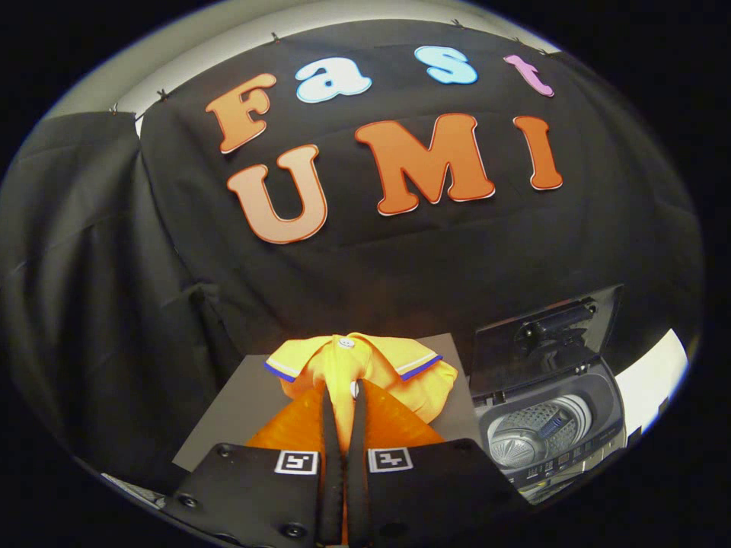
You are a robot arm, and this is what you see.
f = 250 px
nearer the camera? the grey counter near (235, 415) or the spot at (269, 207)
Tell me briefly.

The grey counter near (235, 415), by the look of it.

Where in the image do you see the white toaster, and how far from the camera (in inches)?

I can't answer that: there isn't a white toaster in the photo.

